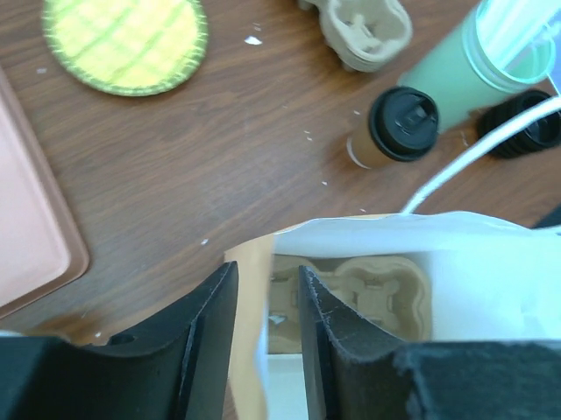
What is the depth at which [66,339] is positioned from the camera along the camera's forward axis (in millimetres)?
361

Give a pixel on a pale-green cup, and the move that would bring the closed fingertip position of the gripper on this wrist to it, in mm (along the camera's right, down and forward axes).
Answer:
(456, 74), offset (209, -187, 250)

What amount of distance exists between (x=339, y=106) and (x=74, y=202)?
0.358 metres

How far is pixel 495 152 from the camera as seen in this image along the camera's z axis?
0.523 meters

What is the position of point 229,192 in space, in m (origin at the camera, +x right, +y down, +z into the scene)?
(-0.071, -0.026, 0.427)

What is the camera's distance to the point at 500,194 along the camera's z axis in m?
0.530

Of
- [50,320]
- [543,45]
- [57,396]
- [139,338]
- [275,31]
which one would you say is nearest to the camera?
[57,396]

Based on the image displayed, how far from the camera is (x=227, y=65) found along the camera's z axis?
0.449 m

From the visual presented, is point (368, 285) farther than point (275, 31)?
No

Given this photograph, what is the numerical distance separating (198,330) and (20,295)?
1.127ft

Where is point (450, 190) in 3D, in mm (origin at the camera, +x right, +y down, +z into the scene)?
(246, -34, 508)

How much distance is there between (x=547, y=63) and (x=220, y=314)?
46.3 centimetres

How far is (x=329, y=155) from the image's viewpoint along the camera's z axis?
46.7 centimetres

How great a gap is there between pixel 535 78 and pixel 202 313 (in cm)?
44.5

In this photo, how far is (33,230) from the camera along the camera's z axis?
35.1cm

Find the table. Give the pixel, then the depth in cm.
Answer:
[219,175], 42.7 cm

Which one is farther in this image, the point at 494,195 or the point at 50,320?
the point at 494,195

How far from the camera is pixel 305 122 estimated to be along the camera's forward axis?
18.32 inches

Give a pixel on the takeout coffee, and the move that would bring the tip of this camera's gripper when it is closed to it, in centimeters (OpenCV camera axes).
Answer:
[399,127], offset (13.5, -12.0, 23.4)

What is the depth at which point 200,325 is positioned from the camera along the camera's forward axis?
8.2cm
